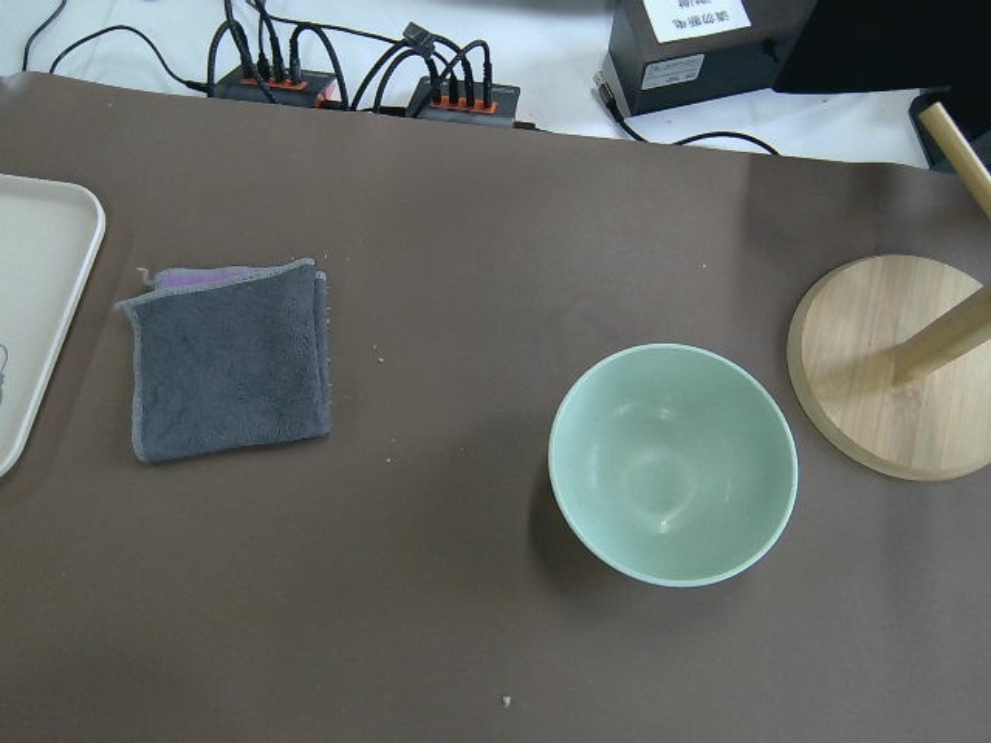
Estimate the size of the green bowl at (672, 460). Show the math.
Actual span ~ 13.2 cm
Edge pixels: (550, 465), (796, 465)
Apparent span = 796 - 550 = 246 px
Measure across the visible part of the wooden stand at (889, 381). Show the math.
Actual span ~ 14.5 cm
Edge pixels: (889, 256), (889, 474)
Apparent span = 474 - 256 = 218 px
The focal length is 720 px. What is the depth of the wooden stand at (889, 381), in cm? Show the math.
Distance = focal length * actual span / apparent span = 720 * 14.5 / 218 = 47.9 cm
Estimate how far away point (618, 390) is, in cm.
42.2
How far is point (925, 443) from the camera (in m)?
0.433
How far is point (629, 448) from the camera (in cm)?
43.4
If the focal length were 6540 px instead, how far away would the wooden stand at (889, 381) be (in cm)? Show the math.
Distance = focal length * actual span / apparent span = 6540 * 14.5 / 218 = 435.0 cm
